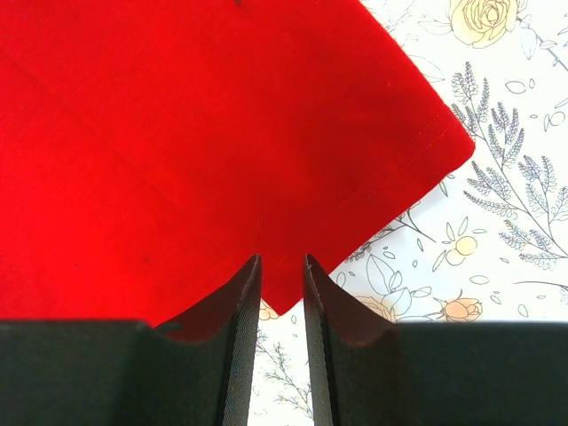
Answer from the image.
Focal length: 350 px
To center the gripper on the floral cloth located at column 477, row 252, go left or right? right
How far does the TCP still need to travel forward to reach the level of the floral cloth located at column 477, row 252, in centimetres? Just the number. 1.8
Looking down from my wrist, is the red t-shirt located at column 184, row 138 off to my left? yep
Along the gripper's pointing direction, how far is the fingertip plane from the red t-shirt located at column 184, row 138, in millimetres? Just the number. 52
